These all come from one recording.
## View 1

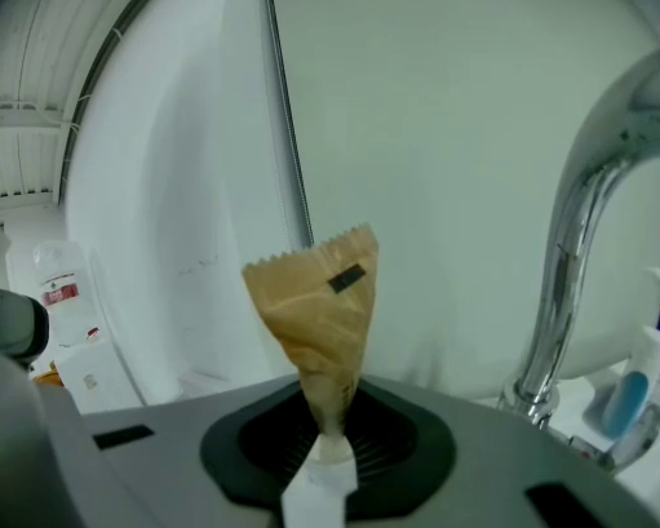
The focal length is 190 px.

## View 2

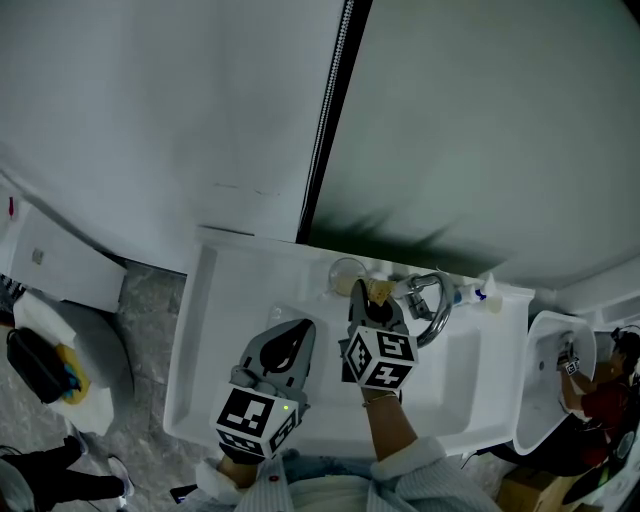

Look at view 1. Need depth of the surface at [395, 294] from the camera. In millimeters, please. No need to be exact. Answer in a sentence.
The surface at [395, 294] has a depth from the camera of 321 mm.
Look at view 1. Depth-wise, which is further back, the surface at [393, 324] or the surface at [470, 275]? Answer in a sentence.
Between the surface at [393, 324] and the surface at [470, 275], the more distant from the lens is the surface at [393, 324].
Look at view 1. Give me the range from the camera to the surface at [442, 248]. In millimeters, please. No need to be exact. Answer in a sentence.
The surface at [442, 248] has a depth from the camera of 287 mm.
